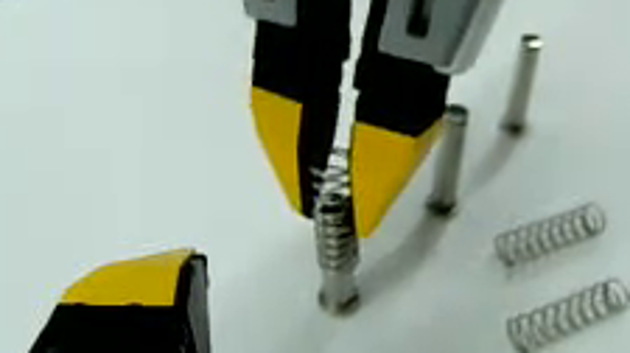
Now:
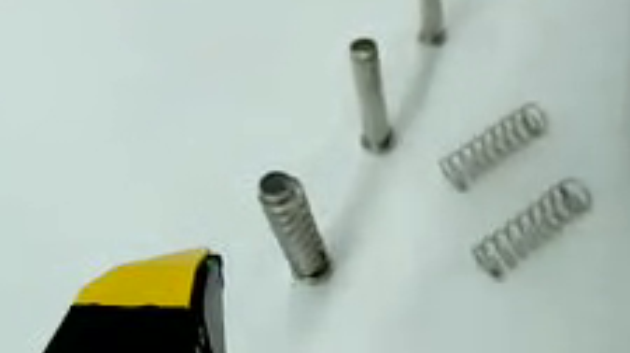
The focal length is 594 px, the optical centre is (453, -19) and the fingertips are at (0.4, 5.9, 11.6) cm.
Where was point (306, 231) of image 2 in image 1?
[349, 261]
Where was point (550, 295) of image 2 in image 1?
out of view
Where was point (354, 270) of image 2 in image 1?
[388, 315]
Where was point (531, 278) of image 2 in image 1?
out of view
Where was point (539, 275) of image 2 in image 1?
out of view
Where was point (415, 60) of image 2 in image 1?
[493, 140]
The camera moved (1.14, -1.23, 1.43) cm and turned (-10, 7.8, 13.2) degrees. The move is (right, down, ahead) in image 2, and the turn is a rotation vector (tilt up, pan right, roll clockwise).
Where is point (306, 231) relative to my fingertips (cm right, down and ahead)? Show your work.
Match in image 1: (349, 261)
Lens distortion: too large to triangulate
Estimated depth: about 18.8 cm
Right of the camera: about -5.1 cm
Down from the camera: about 8.6 cm
Offset = (right, down, depth) - fingertips = (-5.1, 8.6, 18.8) - (0.4, 5.9, 11.6) = (-5.5, 2.7, 7.2) cm
Between the fingers? no
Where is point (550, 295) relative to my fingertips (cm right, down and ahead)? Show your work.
Match in image 1: out of view, so can't triangulate
Estimated depth: about 20.0 cm
Right of the camera: about 3.6 cm
Down from the camera: about 11.9 cm
Offset = (right, down, depth) - fingertips = (3.6, 11.9, 20.0) - (0.4, 5.9, 11.6) = (3.2, 6.0, 8.4) cm
Between the fingers? no
